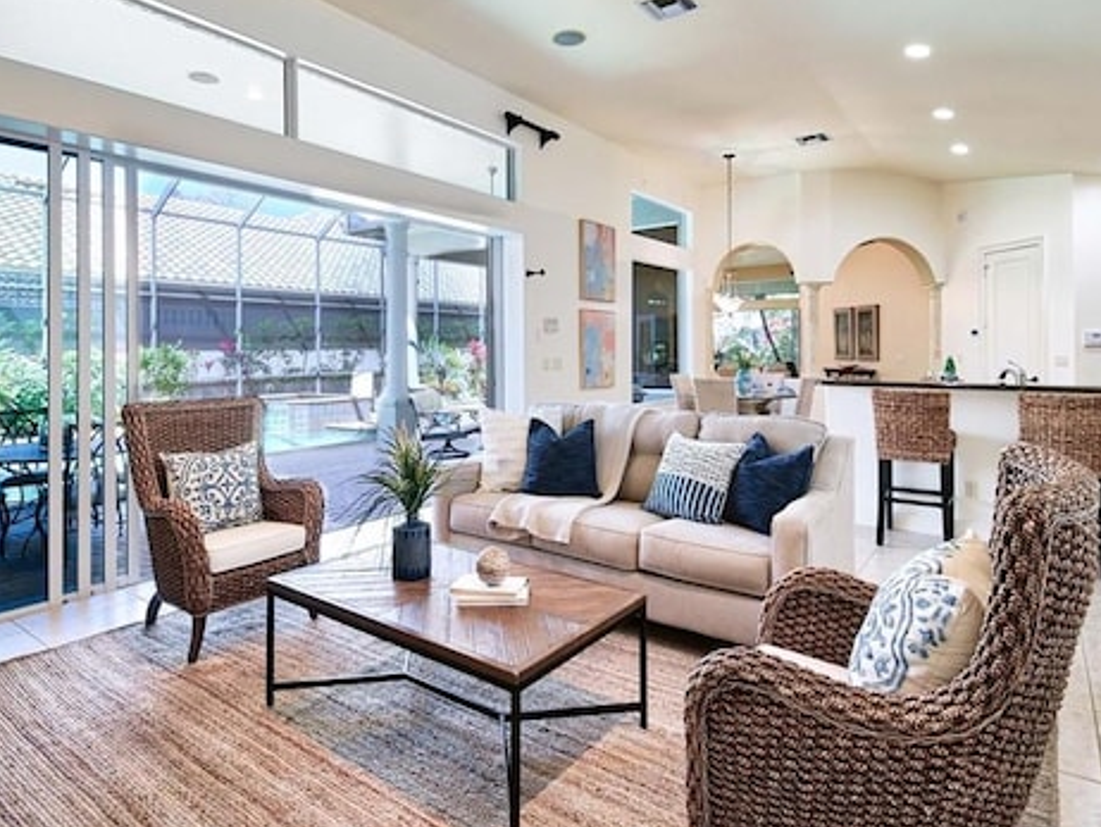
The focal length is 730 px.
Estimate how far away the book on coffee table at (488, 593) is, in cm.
251.8
